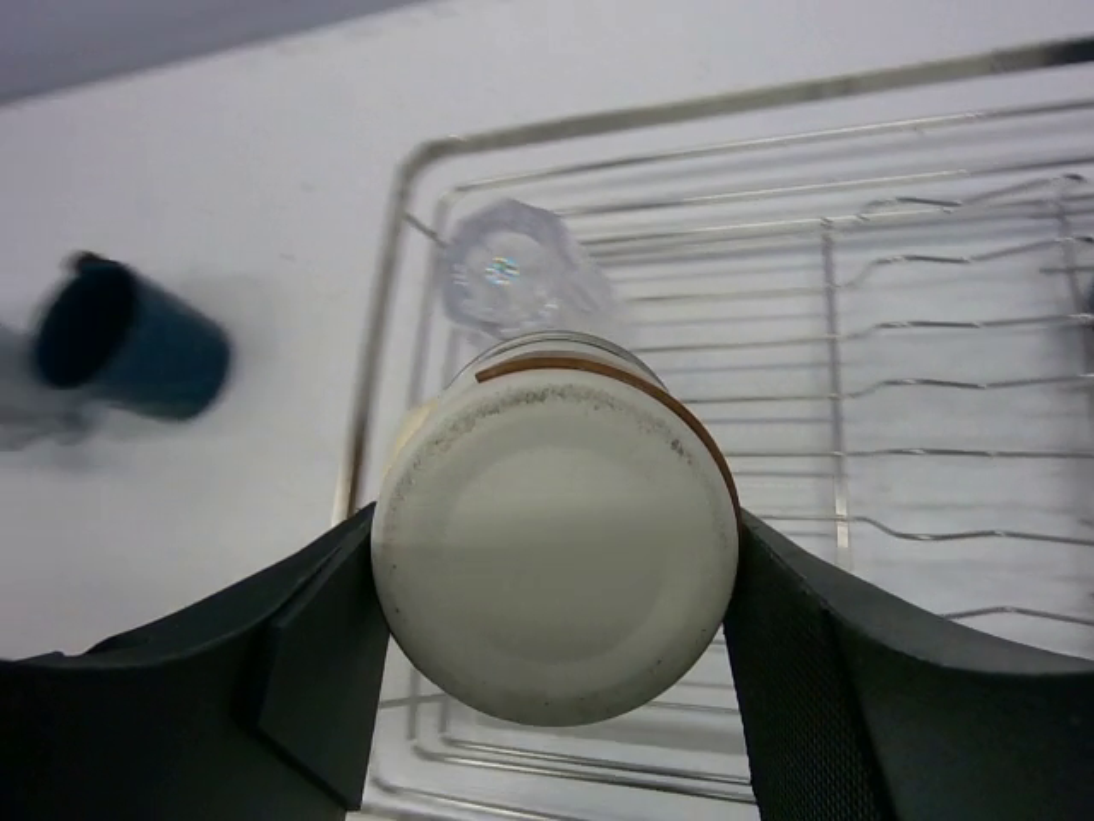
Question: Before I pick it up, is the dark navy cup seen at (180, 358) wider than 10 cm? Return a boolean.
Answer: false

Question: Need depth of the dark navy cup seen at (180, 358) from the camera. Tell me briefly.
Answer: The distance between the lens and the dark navy cup seen at (180, 358) is 43.0 cm.

